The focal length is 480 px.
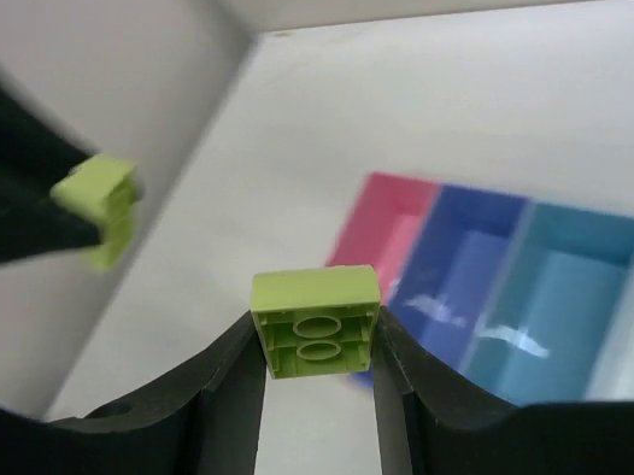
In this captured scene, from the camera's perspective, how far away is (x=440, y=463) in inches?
1.89

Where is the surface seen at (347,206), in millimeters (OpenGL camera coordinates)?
(33, 32, -503)

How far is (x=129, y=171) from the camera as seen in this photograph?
231 millimetres

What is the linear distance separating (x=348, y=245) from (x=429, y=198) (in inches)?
3.45

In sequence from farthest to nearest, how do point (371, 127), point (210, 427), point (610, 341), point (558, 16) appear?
point (371, 127)
point (558, 16)
point (610, 341)
point (210, 427)

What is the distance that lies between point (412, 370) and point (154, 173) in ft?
2.71

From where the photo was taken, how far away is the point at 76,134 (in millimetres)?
739

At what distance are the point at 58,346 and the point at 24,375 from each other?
0.06m

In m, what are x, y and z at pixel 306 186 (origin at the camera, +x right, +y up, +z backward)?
(-0.011, 0.058, -0.553)

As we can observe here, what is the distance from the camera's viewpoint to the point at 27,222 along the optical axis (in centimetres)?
21.0

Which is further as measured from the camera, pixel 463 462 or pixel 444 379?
pixel 444 379

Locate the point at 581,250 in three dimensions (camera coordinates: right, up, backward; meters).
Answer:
(0.196, -0.009, -0.342)

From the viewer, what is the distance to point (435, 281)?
1.329 feet

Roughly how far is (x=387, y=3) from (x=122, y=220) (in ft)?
1.61

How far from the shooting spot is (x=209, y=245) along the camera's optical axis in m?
0.62

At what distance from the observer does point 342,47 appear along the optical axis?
621mm

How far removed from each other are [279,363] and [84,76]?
739mm

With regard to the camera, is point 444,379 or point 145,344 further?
point 145,344

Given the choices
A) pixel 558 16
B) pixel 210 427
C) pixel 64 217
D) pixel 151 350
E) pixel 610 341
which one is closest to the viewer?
pixel 210 427

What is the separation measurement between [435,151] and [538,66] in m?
0.12

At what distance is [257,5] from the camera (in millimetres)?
721

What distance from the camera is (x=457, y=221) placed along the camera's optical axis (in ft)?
1.35

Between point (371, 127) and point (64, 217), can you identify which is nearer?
point (64, 217)
